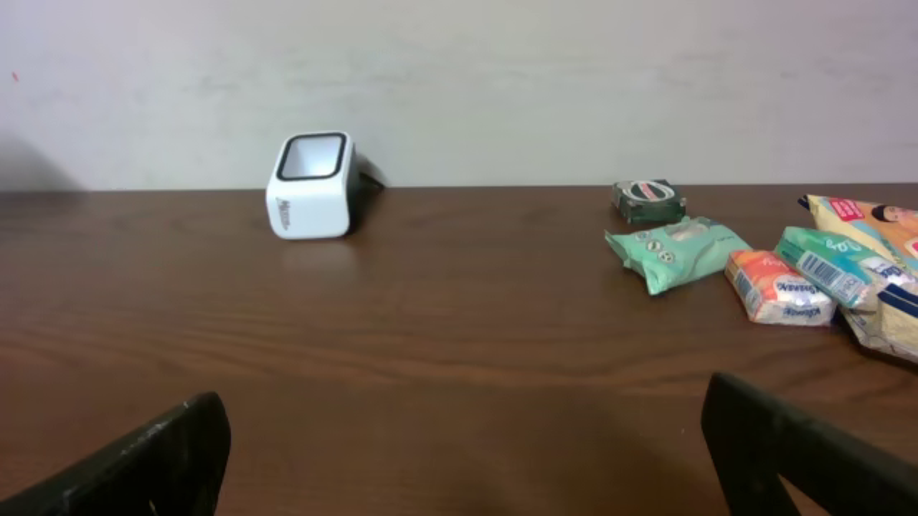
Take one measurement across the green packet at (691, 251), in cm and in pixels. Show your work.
True size: about 10.9 cm
Edges: (624, 265), (744, 241)
Size in pixels = sqrt((744 - 624)^2 + (265 - 241)^2) = 122 px
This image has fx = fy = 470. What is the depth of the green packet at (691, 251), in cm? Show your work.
Distance = focal length * true size / size in pixels = 470 * 10.9 / 122 = 42.0 cm
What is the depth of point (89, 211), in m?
0.63
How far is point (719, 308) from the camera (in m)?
0.38
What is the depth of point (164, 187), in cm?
68.2
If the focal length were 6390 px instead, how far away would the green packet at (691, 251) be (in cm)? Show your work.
Distance = focal length * true size / size in pixels = 6390 * 10.9 / 122 = 570.9 cm
